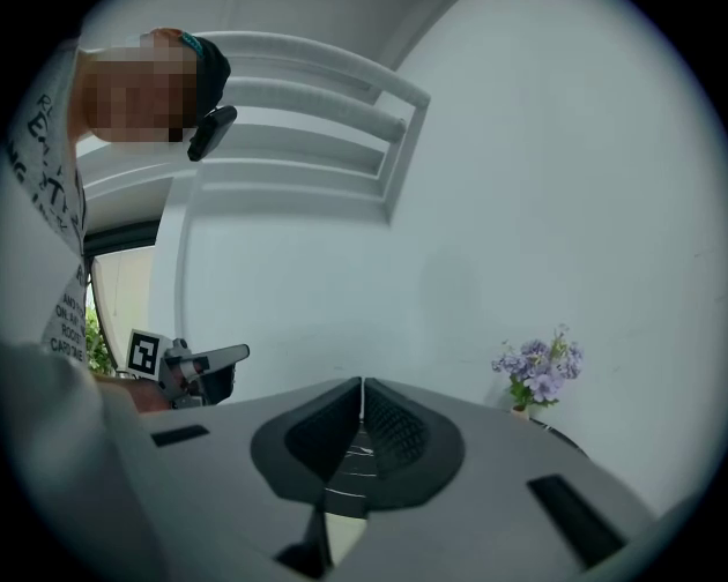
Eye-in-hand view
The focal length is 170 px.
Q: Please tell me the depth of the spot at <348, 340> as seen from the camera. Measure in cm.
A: It's 69.0 centimeters away.
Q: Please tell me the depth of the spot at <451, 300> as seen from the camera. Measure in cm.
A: It's 61.9 centimeters away.
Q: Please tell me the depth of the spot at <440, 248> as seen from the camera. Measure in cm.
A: It's 64.0 centimeters away.
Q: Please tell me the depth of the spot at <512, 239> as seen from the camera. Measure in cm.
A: It's 39.9 centimeters away.
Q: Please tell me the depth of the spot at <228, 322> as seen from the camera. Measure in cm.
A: It's 50.9 centimeters away.
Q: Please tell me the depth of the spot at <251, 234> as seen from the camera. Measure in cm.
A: It's 60.1 centimeters away.
